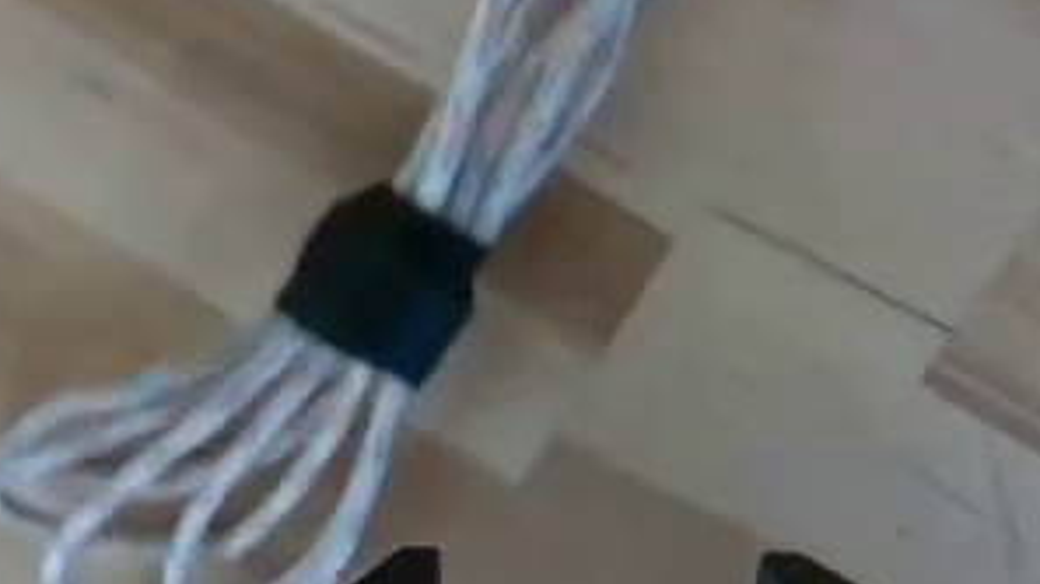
Edge to edge, the black strap spans 1.0 in.
The black strap sits 6.1 in from the camera.
